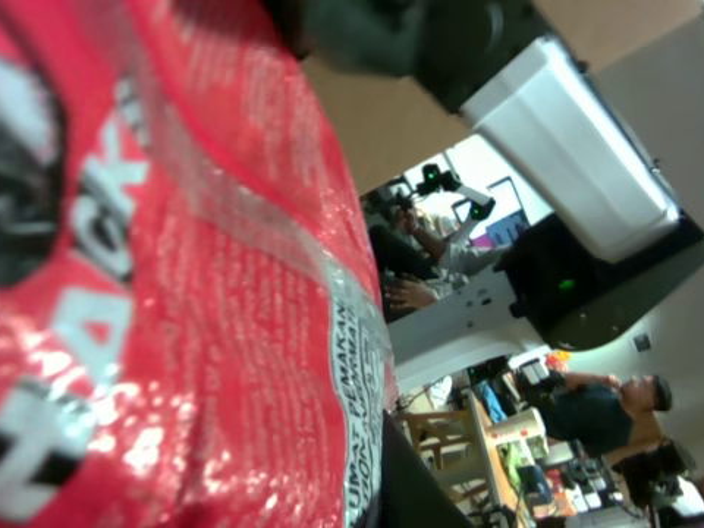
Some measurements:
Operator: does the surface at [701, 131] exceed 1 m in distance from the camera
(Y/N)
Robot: Y
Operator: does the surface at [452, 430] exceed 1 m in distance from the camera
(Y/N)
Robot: Y
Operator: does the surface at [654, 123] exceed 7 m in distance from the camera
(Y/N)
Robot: N
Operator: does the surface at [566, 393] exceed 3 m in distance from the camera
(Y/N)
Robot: N
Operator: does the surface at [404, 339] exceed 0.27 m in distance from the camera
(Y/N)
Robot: Y
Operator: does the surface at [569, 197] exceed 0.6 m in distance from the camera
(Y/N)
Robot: N
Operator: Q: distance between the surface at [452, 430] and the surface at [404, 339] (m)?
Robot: about 2.35 m
